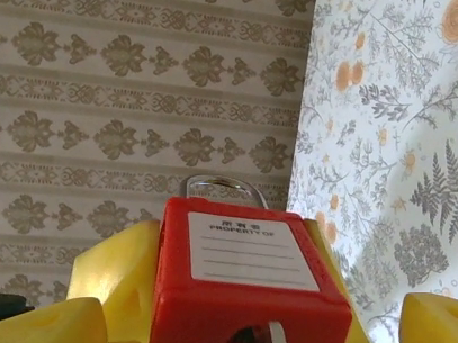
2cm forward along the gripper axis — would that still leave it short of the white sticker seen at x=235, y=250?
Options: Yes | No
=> No
